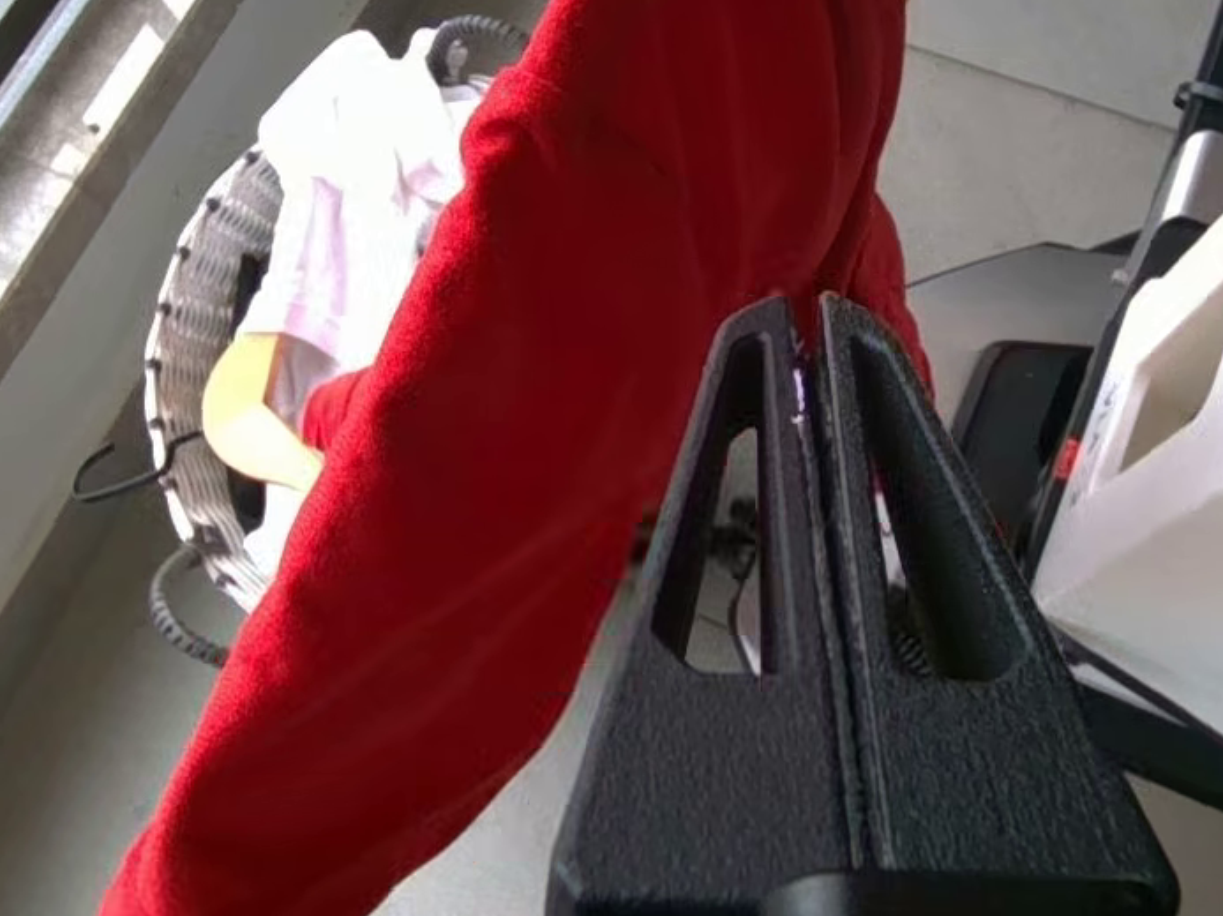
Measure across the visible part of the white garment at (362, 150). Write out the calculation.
Actual size ~ 22.8 cm
Edges: (269, 333), (424, 30)
Size in the image = sqrt((424 - 269)**2 + (333 - 30)**2) = 340 px
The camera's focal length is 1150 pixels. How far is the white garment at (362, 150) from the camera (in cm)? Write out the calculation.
Distance from the camera = focal length * actual size / size in the image = 1150 * 22.8 / 340 = 77.1 cm
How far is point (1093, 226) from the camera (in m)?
1.08
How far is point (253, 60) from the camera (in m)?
1.00
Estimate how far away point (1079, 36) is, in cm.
114.4
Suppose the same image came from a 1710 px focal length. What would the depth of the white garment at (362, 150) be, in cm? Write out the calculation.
Distance from the camera = focal length * actual size / size in the image = 1710 * 22.8 / 340 = 114.7 cm
